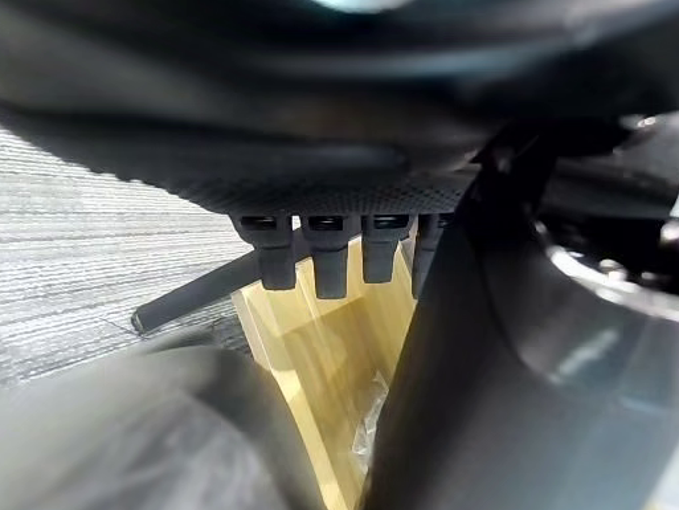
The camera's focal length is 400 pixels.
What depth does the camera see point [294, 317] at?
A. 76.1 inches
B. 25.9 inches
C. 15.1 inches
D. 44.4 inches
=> C.
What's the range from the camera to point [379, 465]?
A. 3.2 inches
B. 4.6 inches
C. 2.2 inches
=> A.
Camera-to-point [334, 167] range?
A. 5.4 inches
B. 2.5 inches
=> B.
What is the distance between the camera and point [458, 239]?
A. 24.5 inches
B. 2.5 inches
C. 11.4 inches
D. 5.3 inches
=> B.
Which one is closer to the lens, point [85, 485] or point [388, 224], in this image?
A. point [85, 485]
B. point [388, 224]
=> A.
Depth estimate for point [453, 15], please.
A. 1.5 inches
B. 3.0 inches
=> A.
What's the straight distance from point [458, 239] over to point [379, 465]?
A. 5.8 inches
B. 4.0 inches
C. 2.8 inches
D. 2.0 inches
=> D.
